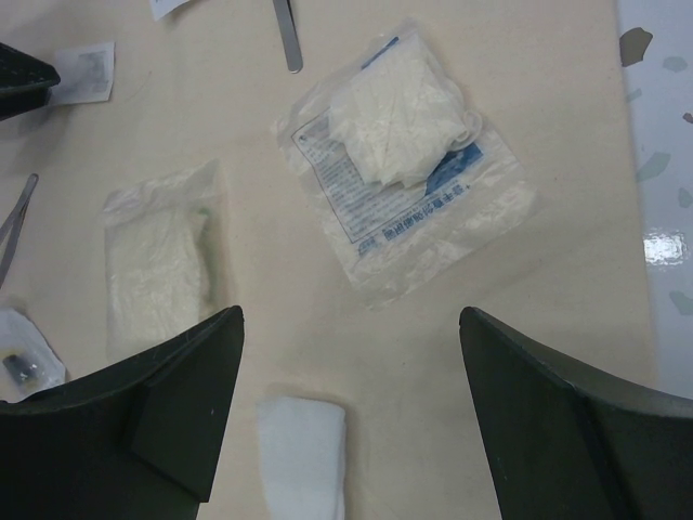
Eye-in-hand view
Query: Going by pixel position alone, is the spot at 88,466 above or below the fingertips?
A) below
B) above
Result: A
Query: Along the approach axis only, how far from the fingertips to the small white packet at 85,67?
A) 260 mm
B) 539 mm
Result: A
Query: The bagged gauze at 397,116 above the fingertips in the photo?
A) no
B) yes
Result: B
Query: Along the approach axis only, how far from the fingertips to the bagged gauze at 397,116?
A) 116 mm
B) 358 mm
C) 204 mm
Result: A
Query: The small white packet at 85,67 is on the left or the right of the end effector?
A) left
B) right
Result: A
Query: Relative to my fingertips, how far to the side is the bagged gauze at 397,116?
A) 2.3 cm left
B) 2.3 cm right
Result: B
